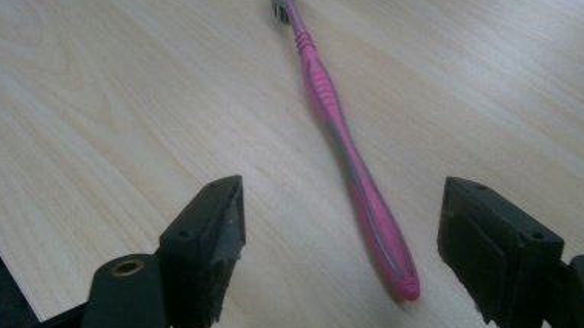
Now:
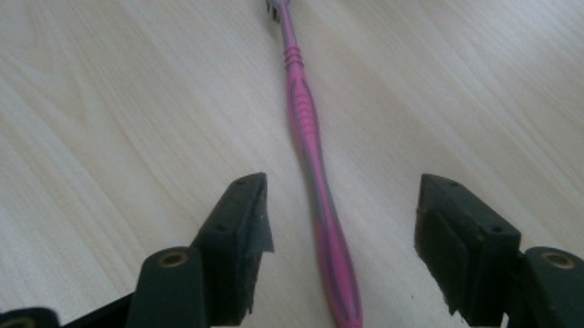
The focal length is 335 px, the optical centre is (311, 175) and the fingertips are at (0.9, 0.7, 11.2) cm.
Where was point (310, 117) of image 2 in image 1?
[330, 91]
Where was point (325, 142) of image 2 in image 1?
[347, 116]
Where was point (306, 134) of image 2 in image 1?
[327, 106]
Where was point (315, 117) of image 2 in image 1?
[335, 92]
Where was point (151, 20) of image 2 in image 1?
[166, 34]
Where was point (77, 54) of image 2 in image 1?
[105, 73]
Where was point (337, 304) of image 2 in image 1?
[387, 263]
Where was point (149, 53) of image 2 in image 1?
[170, 63]
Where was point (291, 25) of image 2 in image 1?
[299, 16]
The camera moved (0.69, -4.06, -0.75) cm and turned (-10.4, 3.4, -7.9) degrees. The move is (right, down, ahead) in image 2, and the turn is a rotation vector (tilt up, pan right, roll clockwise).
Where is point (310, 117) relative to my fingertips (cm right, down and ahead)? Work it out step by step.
Same point in image 1: (330, 91)
Lens distortion: small
Corrected for the turn = (330, 91) rotated by (10.4, -3.4, 7.9) degrees = (327, 25)
Parallax in y = 25 - 117 = -92 px
Pixels from centre = 25 - 175 = -150 px
Depth = (focal length * move down - pixels from centre * move ahead) / parallax = (335 * (-4.06) - (-150) * (-0.75)) / (-92) = (-1360.1 - 112.5) / (-92) = -1472.6 / (-92) = 16.0 cm
Right of the camera = (x - centre x) * depth / focal length = (310 - 311) * 16.0 / 335 = 0.0 cm
Down from the camera = (y - centre y) * depth / focal length = (117 - 175) * 16.0 / 335 = -2.8 cm
Offset = (right, down, depth) - fingertips = (0.0, -2.8, 16.0) - (0.9, 0.7, 11.2) = (-0.9, -3.5, 4.8) cm
Would the fingertips close on that exact spot? no
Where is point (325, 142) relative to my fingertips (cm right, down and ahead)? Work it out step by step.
Same point in image 1: (347, 116)
Lens distortion: small
Corrected for the turn = (347, 116) rotated by (10.4, -3.4, 7.9) degrees = (341, 56)
Parallax in y = 56 - 142 = -86 px
Pixels from centre = 56 - 175 = -119 px
Depth = (focal length * move down - pixels from centre * move ahead) / parallax = (335 * (-4.06) - (-119) * (-0.75)) / (-86) = (-1360.1 - 89.25) / (-86) = -1449.35 / (-86) = 16.9 cm
Right of the camera = (x - centre x) * depth / focal length = (325 - 311) * 16.9 / 335 = 0.7 cm
Down from the camera = (y - centre y) * depth / focal length = (142 - 175) * 16.9 / 335 = -1.7 cm
Offset = (right, down, depth) - fingertips = (0.7, -1.7, 16.9) - (0.9, 0.7, 11.2) = (-0.2, -2.4, 5.7) cm
Would the fingertips close on that exact spot? no
